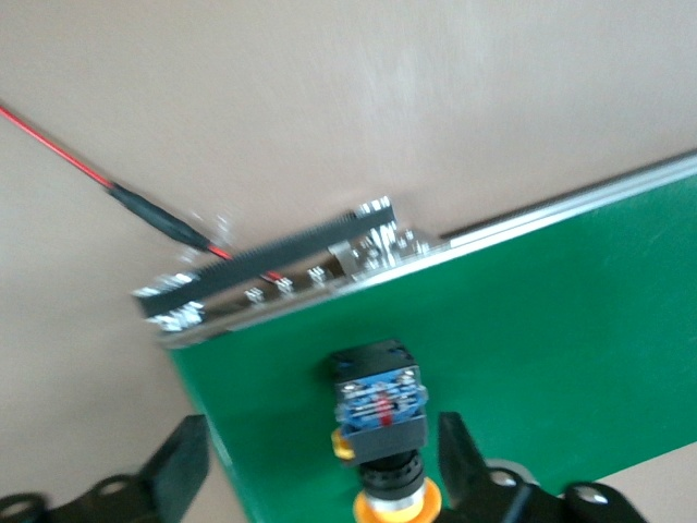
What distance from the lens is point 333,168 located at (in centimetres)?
23.7

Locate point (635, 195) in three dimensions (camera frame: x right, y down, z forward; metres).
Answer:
(0.131, -0.033, 0.194)

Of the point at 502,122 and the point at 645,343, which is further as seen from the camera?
the point at 502,122

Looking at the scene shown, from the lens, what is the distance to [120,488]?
104mm

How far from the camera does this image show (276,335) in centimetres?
18.3

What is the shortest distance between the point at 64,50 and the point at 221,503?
27.7 centimetres

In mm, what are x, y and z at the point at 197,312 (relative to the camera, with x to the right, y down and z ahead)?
(-66, 20, 180)

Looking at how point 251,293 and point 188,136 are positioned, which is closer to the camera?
point 251,293

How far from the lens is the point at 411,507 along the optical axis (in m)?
0.165

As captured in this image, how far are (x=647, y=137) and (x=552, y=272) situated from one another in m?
0.141

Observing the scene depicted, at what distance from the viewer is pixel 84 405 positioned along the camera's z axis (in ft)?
0.809

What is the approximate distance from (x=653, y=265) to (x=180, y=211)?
244 mm

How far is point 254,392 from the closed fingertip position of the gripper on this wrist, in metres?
0.042

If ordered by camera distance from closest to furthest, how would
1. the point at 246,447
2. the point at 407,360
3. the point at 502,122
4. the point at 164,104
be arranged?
the point at 407,360 < the point at 246,447 < the point at 164,104 < the point at 502,122

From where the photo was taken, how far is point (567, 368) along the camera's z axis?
0.687 feet

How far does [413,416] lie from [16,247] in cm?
22.0

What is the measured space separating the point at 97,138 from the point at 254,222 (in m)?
0.089

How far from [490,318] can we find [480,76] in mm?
139

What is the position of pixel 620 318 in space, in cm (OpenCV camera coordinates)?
(13.3, 2.6, 20.8)

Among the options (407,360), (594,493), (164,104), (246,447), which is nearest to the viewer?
(594,493)

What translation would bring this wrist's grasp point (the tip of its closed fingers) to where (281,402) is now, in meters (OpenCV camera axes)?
(-0.022, 0.000, 0.027)

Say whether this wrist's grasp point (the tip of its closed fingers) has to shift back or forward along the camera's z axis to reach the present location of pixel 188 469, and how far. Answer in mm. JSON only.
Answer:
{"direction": "back", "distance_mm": 31}

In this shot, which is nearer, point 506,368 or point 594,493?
point 594,493

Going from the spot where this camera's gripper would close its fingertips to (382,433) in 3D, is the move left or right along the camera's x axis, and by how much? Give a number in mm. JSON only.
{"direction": "right", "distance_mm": 22}

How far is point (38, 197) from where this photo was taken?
217 mm

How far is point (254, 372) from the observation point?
0.610 feet

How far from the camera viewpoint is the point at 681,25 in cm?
25.0
